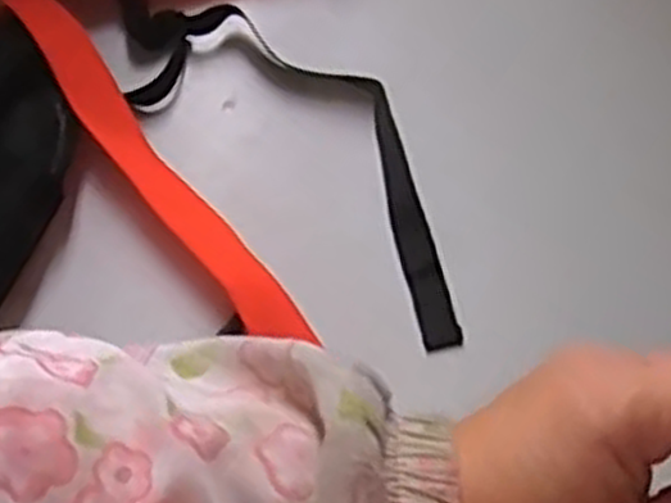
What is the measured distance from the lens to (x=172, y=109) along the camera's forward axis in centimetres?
65.3

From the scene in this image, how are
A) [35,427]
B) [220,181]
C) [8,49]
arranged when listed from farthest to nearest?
[220,181] → [8,49] → [35,427]

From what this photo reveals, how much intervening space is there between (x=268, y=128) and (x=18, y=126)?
0.166m

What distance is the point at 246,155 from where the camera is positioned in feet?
2.140

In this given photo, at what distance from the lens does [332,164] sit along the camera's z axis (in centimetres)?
64.9

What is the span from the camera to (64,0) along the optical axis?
638 mm

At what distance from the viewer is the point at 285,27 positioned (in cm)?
66.1

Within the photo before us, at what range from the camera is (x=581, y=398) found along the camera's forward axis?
29.7 centimetres

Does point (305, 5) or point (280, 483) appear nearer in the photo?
point (280, 483)

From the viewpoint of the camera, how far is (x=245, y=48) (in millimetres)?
669

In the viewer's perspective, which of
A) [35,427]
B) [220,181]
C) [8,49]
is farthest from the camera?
[220,181]

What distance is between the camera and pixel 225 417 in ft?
1.033

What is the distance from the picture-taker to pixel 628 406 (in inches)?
11.32

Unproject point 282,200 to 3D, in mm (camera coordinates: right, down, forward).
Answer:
(-34, -33, 646)

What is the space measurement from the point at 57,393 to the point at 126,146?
0.344 metres

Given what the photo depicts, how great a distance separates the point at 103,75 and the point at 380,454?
15.62 inches

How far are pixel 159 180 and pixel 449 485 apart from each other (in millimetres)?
367

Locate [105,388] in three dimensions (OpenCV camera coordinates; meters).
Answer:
(-0.070, 0.041, 0.305)

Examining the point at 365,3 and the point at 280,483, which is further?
the point at 365,3

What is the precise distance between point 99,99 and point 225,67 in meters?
0.093

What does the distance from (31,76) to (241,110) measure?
14.3 cm

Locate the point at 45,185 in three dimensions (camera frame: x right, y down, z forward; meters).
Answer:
(-0.172, -0.039, 0.588)

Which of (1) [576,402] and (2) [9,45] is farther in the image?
(2) [9,45]
